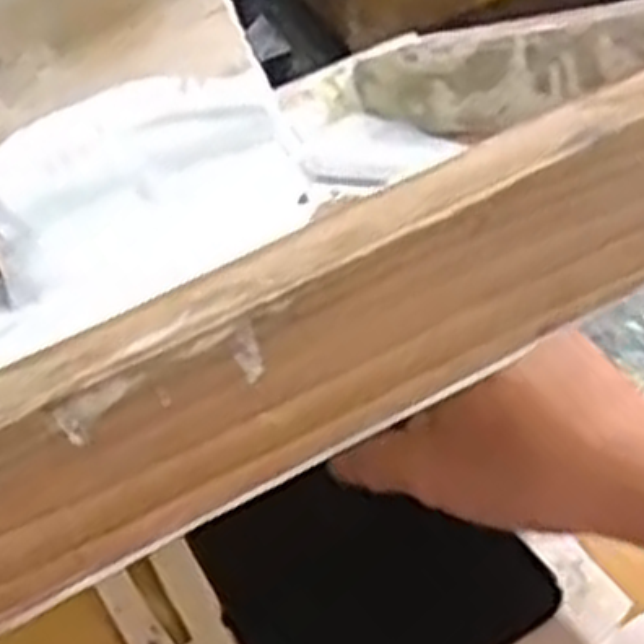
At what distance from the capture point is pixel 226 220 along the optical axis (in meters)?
0.41

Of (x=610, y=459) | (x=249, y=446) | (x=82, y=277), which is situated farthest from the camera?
(x=82, y=277)

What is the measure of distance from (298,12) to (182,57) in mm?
284

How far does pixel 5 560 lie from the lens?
0.20 meters

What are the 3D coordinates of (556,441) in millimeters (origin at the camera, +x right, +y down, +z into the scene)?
(66, 34, 367)

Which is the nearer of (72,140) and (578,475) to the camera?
(578,475)

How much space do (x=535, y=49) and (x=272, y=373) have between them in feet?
0.66

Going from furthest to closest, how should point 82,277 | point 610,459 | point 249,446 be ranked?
1. point 82,277
2. point 610,459
3. point 249,446

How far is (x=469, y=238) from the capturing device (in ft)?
0.73

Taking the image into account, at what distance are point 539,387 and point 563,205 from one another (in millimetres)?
146

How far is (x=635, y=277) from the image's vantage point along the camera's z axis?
0.24 metres

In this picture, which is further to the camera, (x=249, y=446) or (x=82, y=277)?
(x=82, y=277)

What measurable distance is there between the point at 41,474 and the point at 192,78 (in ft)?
0.79

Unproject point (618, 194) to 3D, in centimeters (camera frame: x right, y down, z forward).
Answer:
(5.3, -2.3, 23.3)

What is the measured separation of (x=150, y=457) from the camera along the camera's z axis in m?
0.20

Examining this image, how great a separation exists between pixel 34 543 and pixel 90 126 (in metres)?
0.24

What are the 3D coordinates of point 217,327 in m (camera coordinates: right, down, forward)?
(-0.017, 0.001, 0.204)

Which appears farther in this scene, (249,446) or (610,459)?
(610,459)

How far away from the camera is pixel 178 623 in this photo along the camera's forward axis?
0.42 metres

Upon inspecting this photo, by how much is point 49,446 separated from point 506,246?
0.09m

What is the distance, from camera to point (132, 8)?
0.41 meters

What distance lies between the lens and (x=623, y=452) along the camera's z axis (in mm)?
361

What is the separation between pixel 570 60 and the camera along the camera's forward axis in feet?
1.19
